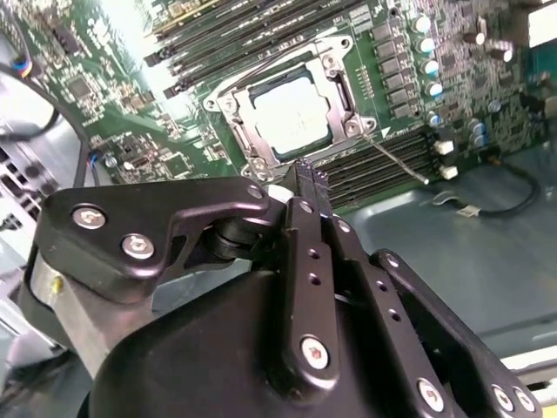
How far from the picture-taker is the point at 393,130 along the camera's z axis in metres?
0.241

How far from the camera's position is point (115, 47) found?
213mm

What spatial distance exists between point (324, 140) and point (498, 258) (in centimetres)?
12.7

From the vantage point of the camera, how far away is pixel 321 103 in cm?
22.4

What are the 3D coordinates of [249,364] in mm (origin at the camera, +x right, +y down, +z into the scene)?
(-5, 29, 63)

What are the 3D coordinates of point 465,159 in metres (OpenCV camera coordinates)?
(0.139, -0.035, 0.253)

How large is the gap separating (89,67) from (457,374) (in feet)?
0.819

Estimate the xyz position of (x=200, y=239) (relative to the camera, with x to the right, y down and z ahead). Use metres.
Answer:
(-0.024, 0.010, 0.108)

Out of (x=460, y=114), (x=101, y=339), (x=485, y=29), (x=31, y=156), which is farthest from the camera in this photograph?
(x=31, y=156)

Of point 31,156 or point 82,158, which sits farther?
point 31,156

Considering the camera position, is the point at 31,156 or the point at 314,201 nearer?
the point at 314,201

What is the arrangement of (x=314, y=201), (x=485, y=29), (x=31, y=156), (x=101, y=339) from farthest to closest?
(x=31, y=156) → (x=485, y=29) → (x=314, y=201) → (x=101, y=339)

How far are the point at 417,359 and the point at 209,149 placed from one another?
0.206 metres

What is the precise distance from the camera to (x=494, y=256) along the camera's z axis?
191 mm

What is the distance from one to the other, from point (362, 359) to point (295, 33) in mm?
191

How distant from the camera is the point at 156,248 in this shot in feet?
0.240

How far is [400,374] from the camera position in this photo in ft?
0.216

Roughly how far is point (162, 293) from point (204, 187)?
223 millimetres

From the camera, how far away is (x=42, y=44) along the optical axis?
0.212 meters

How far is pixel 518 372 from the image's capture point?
140 mm

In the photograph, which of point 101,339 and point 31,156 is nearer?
point 101,339

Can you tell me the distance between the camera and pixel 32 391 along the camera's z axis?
239 mm

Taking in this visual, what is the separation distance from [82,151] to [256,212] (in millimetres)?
172
